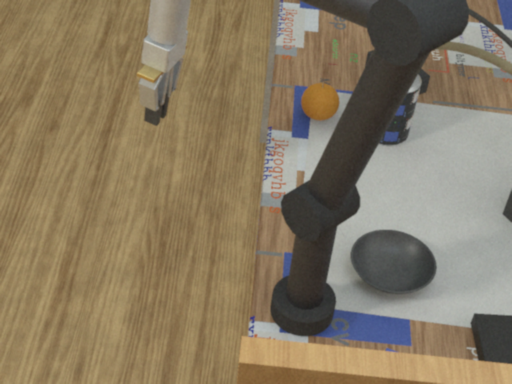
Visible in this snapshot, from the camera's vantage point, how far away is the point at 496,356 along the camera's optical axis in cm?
109.7

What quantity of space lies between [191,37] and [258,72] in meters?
0.28

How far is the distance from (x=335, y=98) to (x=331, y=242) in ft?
1.41

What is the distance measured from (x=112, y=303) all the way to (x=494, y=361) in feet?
3.93

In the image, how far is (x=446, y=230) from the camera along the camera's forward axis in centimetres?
128.3

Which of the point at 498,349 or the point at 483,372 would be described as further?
the point at 498,349

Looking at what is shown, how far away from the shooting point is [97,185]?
7.884 ft

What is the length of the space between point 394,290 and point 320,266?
0.17 meters

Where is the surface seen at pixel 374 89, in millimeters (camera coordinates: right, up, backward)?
(111, 96, -841)

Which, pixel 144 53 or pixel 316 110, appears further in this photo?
pixel 316 110

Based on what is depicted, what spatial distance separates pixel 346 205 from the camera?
100.3 centimetres

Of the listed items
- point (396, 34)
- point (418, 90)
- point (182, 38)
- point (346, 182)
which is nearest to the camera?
point (396, 34)

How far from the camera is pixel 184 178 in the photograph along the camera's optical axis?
2449 millimetres

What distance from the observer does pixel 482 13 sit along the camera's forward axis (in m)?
1.73

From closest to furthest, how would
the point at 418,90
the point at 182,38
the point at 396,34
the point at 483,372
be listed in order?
the point at 483,372 → the point at 396,34 → the point at 182,38 → the point at 418,90

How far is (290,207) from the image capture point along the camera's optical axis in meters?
1.01

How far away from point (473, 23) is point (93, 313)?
1060 millimetres

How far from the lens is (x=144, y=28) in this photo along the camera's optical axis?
2.97 m

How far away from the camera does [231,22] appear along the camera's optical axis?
3039 millimetres

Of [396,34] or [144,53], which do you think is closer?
[396,34]

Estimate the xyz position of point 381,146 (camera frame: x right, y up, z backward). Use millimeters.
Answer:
(196, 71, -1410)

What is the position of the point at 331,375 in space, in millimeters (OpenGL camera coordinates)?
(46, -111, -545)

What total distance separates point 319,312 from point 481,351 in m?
0.20
